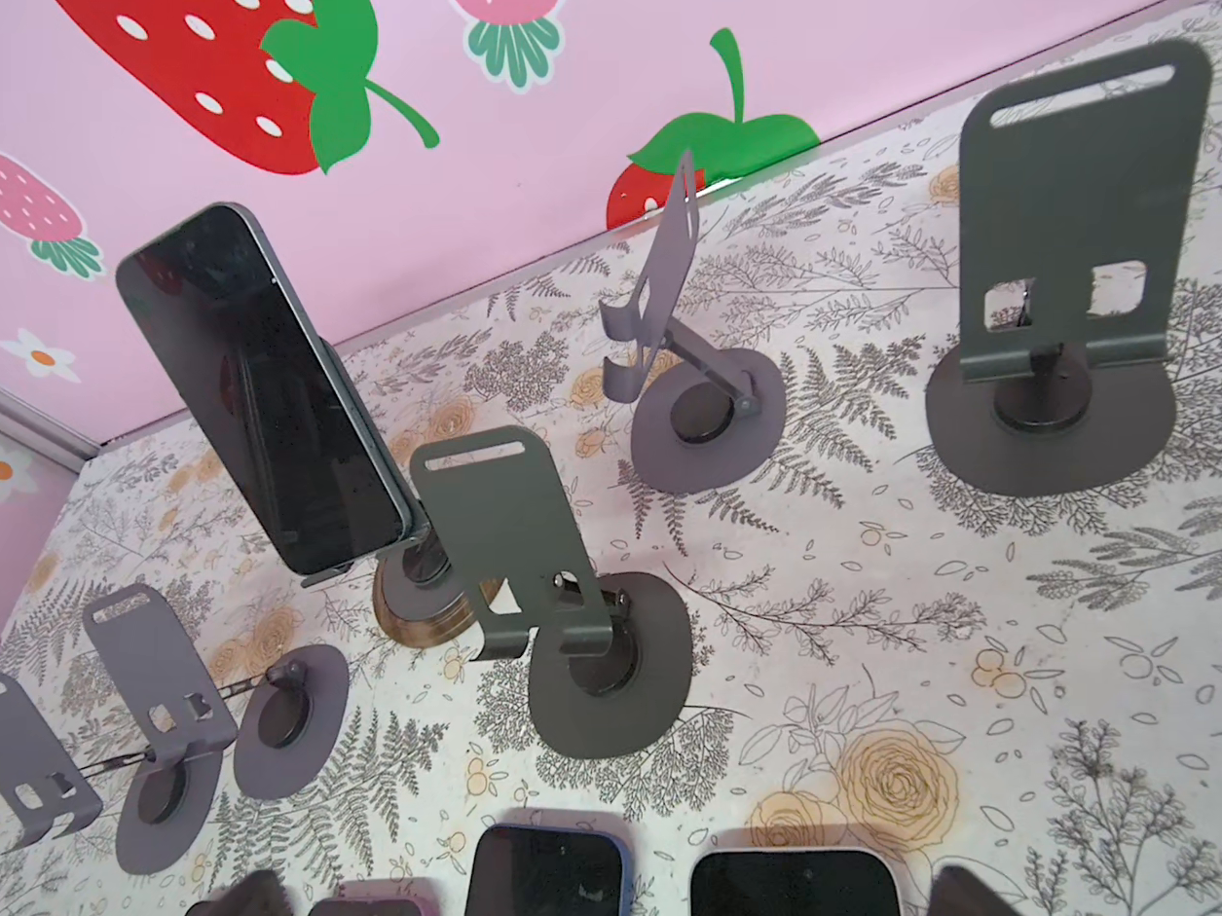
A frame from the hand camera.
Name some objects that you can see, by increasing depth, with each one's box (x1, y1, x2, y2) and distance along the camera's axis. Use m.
green phone stand: [926, 40, 1211, 496], 0.191 m
black smartphone: [116, 203, 419, 576], 0.273 m
green phone stand: [411, 426, 693, 759], 0.296 m

